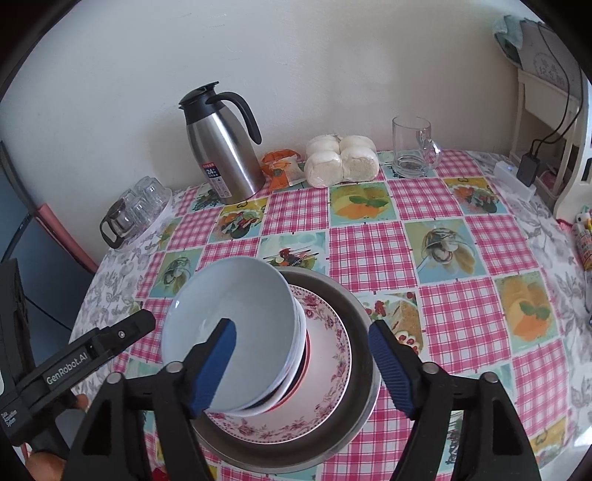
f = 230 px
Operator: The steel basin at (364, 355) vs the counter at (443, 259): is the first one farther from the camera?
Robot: no
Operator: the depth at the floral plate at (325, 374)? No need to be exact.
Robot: about 0.21 m
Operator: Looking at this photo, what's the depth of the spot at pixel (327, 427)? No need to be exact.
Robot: about 0.16 m
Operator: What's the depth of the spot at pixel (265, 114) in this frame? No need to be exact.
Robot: about 0.47 m
